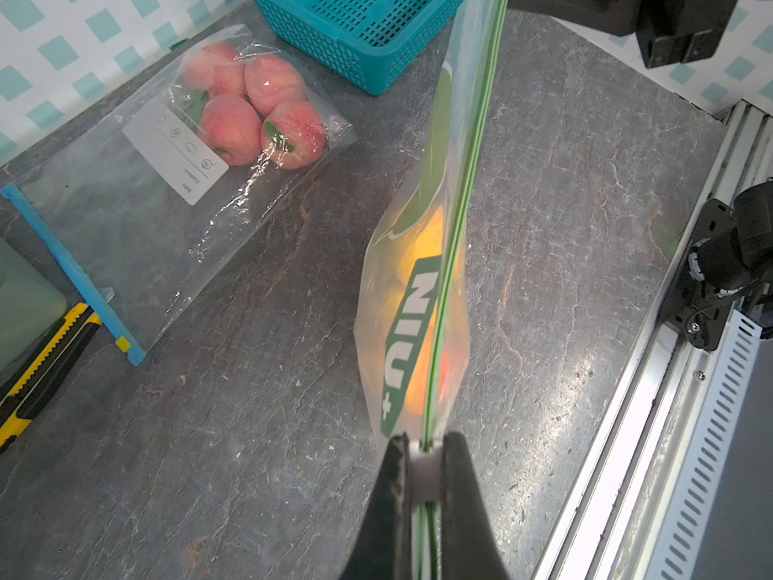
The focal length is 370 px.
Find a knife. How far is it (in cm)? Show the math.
Position in the image: (30, 382)
Edges: (13, 377), (46, 405)
Size in the image = √((46 - 13)² + (405 - 377)²) = 43 px
Physical size ≈ 4.0 cm
Depth = focal length × physical size / size in the image = 370 × 4.0 / 43 = 34.4 cm
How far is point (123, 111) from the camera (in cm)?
44.4
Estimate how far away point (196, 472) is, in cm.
34.1
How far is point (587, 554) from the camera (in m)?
0.352
